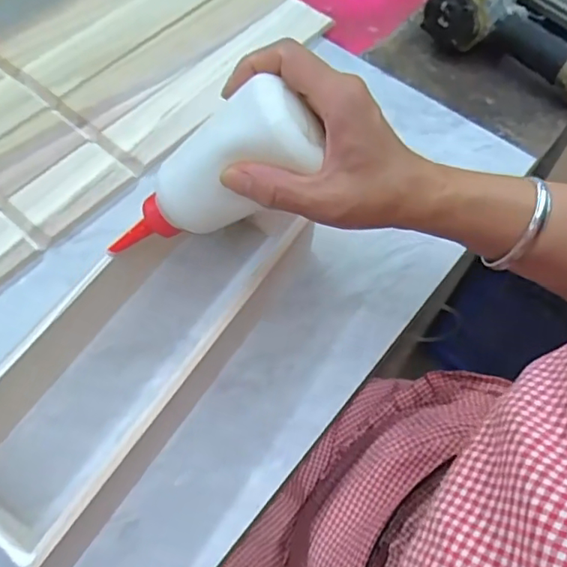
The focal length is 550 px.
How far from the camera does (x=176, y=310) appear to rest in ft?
1.35

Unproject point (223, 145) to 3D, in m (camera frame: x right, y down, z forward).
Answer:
(-0.032, -0.073, 0.289)

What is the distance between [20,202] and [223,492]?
0.29 meters

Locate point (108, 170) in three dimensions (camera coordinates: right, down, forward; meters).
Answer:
(-0.151, -0.098, 0.472)

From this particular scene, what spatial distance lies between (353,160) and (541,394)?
15.3cm

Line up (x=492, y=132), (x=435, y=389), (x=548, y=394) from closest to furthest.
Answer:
(x=548, y=394) → (x=435, y=389) → (x=492, y=132)

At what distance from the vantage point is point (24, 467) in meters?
0.35

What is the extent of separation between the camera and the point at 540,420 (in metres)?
0.20

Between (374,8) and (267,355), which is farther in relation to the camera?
(374,8)

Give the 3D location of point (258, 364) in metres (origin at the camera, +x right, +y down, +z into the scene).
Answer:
(-0.018, 0.059, 0.397)

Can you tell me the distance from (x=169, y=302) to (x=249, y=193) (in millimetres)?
144

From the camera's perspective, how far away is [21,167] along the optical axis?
0.47m

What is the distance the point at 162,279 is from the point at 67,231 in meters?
0.10

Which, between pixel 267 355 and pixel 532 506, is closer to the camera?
pixel 532 506

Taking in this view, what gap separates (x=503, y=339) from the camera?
966 millimetres

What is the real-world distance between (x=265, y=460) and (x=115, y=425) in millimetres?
106

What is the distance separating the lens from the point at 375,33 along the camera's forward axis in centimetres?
61.1

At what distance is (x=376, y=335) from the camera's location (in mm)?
414

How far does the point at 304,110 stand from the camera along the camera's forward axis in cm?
30.6

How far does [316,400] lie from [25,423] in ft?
0.66

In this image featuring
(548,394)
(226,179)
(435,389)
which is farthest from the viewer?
(435,389)

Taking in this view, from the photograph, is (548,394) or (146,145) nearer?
(548,394)

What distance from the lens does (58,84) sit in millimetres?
511
